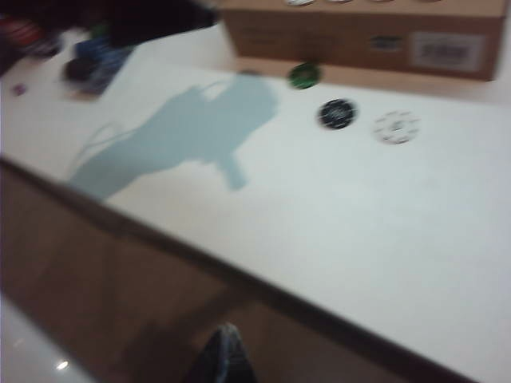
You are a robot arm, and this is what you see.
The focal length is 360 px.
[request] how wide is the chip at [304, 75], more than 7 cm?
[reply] no
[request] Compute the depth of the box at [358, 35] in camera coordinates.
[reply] I'd estimate 36.1 cm.
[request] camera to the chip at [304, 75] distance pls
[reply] About 41.4 cm.
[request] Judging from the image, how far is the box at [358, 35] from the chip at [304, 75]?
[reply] Close to 7.4 cm.
